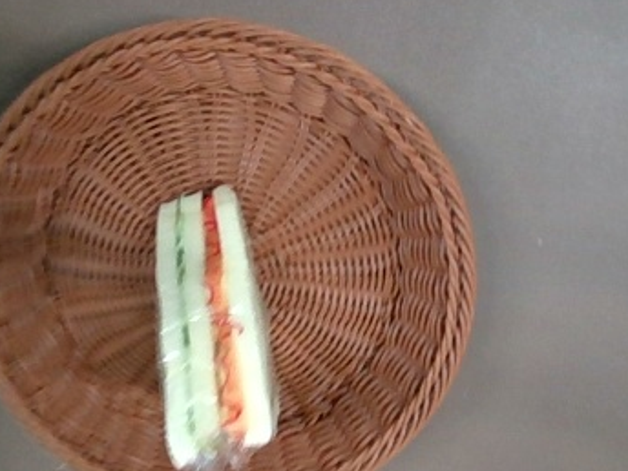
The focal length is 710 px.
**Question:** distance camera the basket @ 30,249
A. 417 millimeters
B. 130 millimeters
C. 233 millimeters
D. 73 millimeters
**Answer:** A. 417 millimeters

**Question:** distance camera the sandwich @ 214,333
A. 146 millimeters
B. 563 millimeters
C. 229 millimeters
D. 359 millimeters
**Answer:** D. 359 millimeters

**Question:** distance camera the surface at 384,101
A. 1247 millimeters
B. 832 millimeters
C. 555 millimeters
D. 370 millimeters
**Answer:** D. 370 millimeters

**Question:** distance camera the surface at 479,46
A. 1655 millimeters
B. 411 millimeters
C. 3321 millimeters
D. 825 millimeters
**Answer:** B. 411 millimeters

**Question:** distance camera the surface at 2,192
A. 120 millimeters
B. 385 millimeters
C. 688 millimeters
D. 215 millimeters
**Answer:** B. 385 millimeters

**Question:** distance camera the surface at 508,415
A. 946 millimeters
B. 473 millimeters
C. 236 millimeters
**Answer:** B. 473 millimeters

